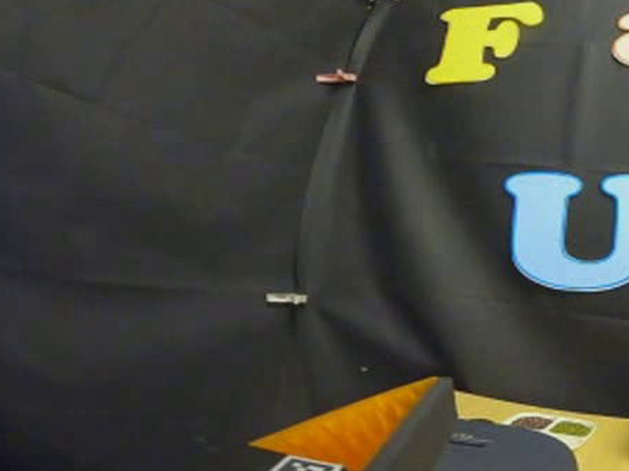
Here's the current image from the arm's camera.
Is point 281,180 nearer to the camera than point 476,229, or the other way round?
Answer: point 476,229
How far apart are point 571,378 and point 307,238 in real space, point to point?
Answer: ~77.0 cm
Q: distance between point 306,432 and point 281,180?
Answer: ~108.5 cm
At what distance from the camera does point 218,116 appear?
Answer: ~104.1 cm
Point 307,238: more than 60 cm from the lens or not? Answer yes or no.
Answer: yes
Point 306,432: more than 9 cm from the lens or not? Answer yes or no.
Answer: yes
